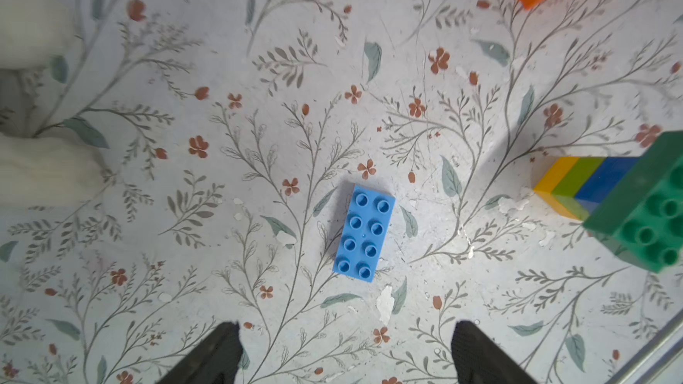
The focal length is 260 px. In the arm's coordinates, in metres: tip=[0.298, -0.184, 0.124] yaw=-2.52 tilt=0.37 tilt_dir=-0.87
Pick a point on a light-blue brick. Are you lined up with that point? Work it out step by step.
Light-blue brick: pixel (363, 232)
Spot straight below the gripper: (357, 247)
Error right in the picture ≈ 0.005 m
Error up in the picture ≈ 0.010 m
Picture right, in the arm's axes = (cos(yaw), sin(yaw)) = (cos(-2.52), sin(-2.52)) = (-0.813, -0.582)
Picture up, in the arm's axes = (-sin(yaw), cos(yaw)) = (0.582, -0.813)
Move = error right · picture right + error up · picture up = 0.005 · (-0.813, -0.582) + 0.010 · (0.582, -0.813) = (0.002, -0.011) m
Goal = tip + move = (0.298, -0.184) + (0.002, -0.011) = (0.300, -0.195) m
Distance to move = √(0.002² + (-0.011)²) = 0.011 m
Lined up (within 0.02 m)? 0.011 < 0.02, so yes
